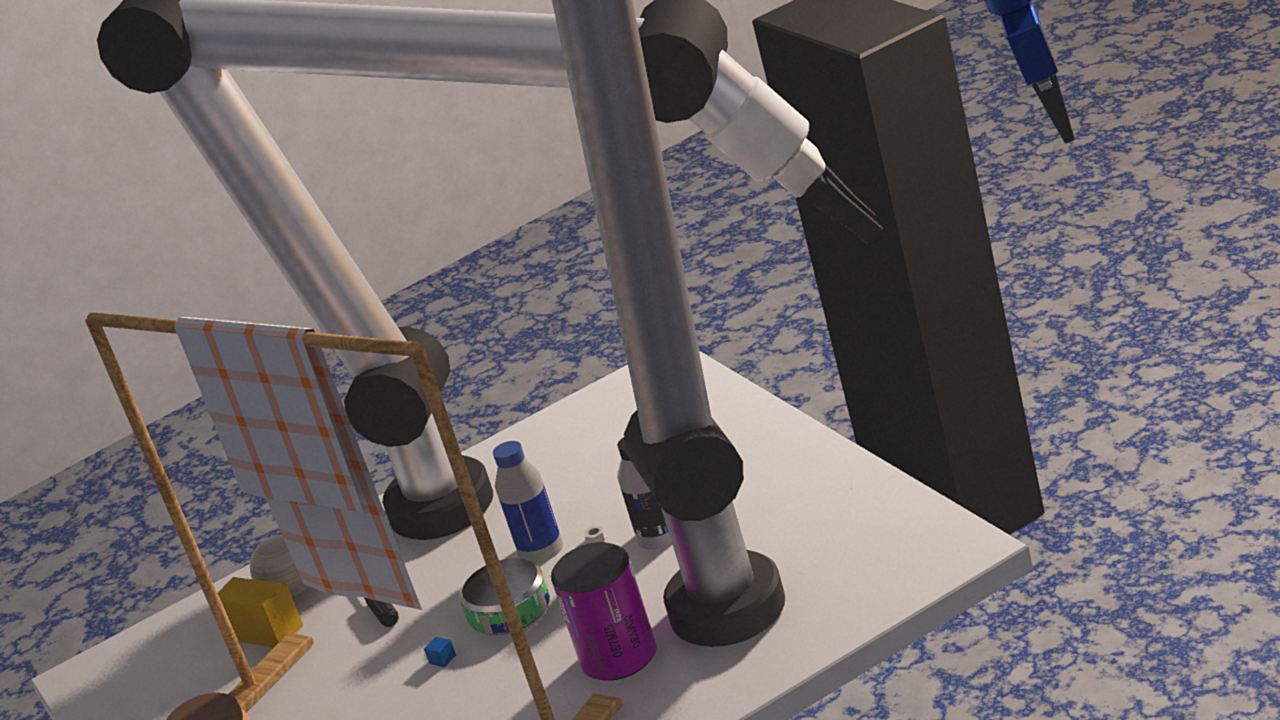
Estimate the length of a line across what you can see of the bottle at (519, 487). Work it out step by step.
Actual size ≈ 13.3 cm
Edge pixels: (504, 442), (544, 561)
Size in the image = √((544 - 504)² + (561 - 442)²) = 126 px
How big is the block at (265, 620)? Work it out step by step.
Actual size ≈ 7.2 cm
Edge pixels: (248, 579), (276, 644)
Size in the image = √((276 - 248)² + (644 - 579)²) = 71 px
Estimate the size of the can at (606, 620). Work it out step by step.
Actual size ≈ 12.6 cm
Edge pixels: (582, 545), (625, 676)
Size in the image = √((625 - 582)² + (676 - 545)²) = 138 px
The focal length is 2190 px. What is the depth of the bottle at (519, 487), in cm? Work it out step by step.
Depth = focal length · actual size / size in the image = 2190 · 13.3 / 126 = 231.2 cm
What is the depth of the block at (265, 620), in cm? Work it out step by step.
Depth = focal length · actual size / size in the image = 2190 · 7.2 / 71 = 222.1 cm
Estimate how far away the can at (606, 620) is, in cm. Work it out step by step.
Depth = focal length · actual size / size in the image = 2190 · 12.6 / 138 = 200.0 cm
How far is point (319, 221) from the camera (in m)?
2.19
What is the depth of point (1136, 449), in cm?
374.6
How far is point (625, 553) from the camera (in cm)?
200.1
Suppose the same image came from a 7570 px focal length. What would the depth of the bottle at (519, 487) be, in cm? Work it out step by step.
Depth = focal length · actual size / size in the image = 7570 · 13.3 / 126 = 799.1 cm
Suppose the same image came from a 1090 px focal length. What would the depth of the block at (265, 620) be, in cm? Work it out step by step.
Depth = focal length · actual size / size in the image = 1090 · 7.2 / 71 = 110.5 cm
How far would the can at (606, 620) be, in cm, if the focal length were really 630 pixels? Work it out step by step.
Depth = focal length · actual size / size in the image = 630 · 12.6 / 138 = 57.5 cm
